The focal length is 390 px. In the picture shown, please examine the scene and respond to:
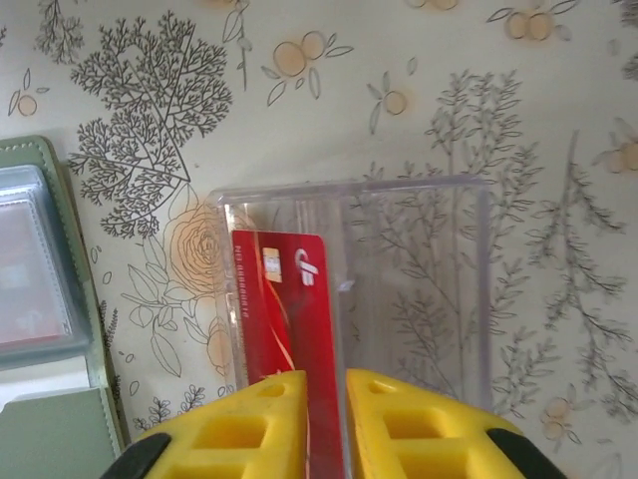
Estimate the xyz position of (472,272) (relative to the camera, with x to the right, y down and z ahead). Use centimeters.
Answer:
(5.9, 1.3, 15.4)

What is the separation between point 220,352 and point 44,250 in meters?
0.076

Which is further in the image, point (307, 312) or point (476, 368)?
point (476, 368)

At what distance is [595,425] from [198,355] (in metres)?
0.169

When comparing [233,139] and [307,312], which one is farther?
[233,139]

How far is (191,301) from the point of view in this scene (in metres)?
0.157

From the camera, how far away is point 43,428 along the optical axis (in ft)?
0.518

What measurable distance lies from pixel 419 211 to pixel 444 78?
5.0cm

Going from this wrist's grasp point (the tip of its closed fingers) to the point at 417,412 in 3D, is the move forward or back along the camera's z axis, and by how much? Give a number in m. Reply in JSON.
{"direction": "back", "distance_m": 0.022}

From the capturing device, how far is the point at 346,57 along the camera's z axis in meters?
0.144

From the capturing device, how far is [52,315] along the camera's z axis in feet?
0.478

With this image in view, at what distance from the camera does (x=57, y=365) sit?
0.155 m

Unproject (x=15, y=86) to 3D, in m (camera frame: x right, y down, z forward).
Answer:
(-0.117, -0.058, 0.147)

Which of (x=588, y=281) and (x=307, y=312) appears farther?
(x=588, y=281)

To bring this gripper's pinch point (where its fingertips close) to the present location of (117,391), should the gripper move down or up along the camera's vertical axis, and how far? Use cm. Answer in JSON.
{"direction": "down", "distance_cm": 2.9}

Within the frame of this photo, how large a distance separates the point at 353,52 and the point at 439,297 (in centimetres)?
10.0

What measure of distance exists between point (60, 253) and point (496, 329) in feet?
0.568

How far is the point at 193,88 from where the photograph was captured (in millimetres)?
146

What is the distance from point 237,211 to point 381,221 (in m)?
0.056

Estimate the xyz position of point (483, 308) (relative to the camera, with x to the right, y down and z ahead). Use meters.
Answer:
(0.065, 0.028, 0.156)

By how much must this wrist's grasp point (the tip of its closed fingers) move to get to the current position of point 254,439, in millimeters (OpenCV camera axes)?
(-13, 1, -22)

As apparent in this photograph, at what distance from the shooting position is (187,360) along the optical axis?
0.526ft

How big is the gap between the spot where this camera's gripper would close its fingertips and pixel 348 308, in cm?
6.4

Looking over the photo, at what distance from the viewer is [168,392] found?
0.162 m

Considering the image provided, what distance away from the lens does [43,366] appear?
15.4 cm
